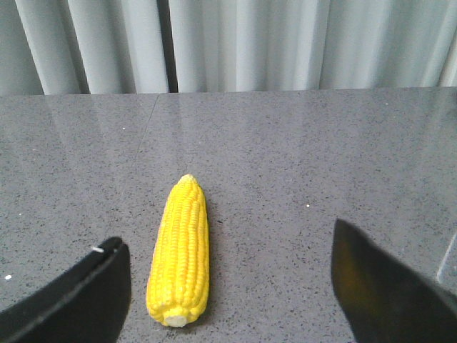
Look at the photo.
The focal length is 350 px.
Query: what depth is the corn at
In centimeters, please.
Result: 30.2 cm
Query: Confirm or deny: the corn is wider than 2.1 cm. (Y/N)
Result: Y
